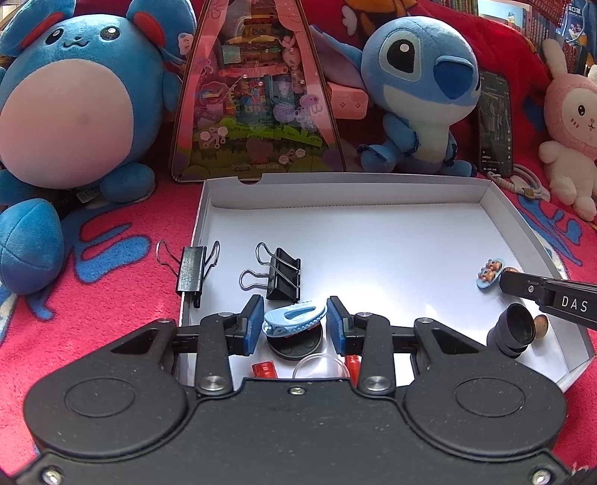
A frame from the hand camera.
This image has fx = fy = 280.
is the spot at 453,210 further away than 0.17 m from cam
yes
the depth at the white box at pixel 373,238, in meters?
0.224 m
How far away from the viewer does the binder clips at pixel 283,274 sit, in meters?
0.174 m
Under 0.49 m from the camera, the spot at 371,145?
yes
